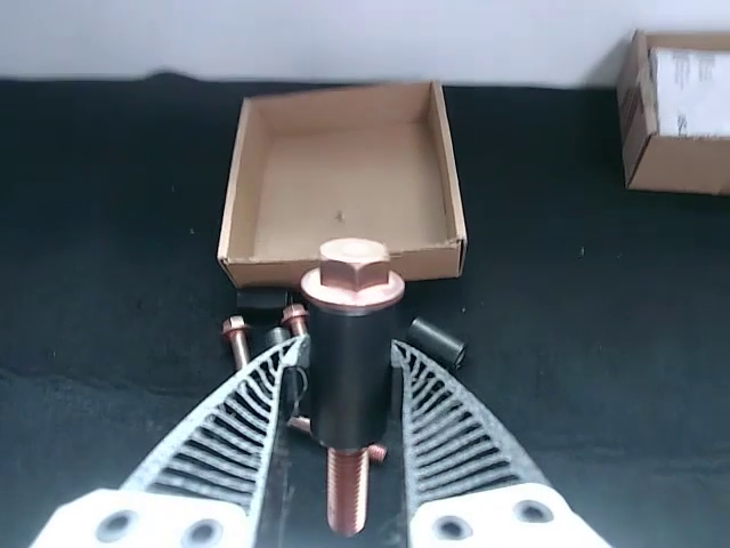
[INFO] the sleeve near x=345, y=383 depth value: 11.8cm
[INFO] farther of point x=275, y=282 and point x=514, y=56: Point x=514, y=56
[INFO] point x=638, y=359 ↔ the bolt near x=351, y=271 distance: 26.1cm
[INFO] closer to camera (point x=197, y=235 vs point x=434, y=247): Point x=434, y=247
